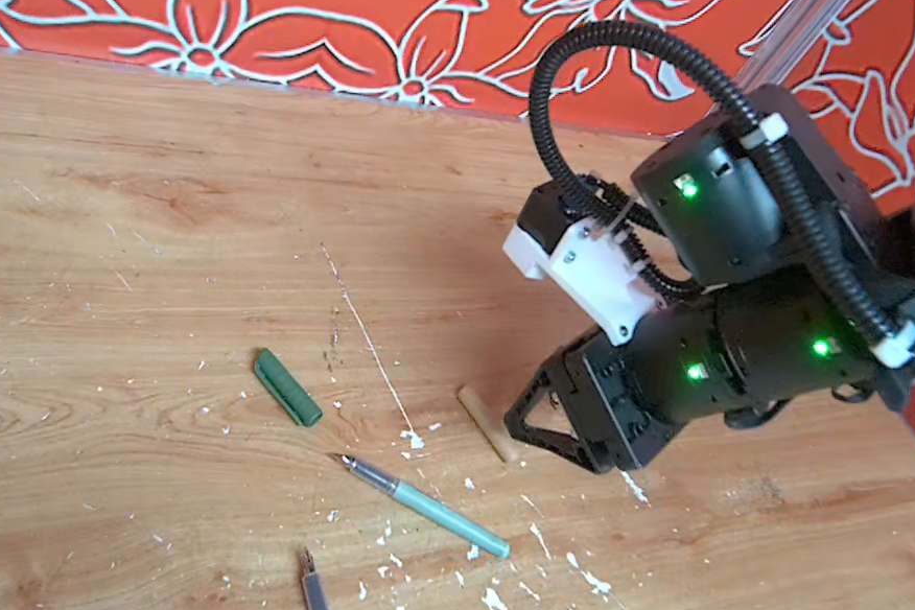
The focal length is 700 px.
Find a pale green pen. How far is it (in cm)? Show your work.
Pixel: (386, 483)
Edge pixels: (337, 454), (508, 554)
Span in the image = sqrt((508 - 337)^2 + (554 - 454)^2) = 198 px
Physical span ≈ 12.2 cm
Distance = focal length * physical span / span in the image = 700 * 12.2 / 198 = 43.1 cm
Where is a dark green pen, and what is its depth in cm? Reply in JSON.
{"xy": [310, 578], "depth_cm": 38.6}
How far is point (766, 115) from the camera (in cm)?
28.9
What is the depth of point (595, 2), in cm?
74.4
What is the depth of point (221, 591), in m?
0.370
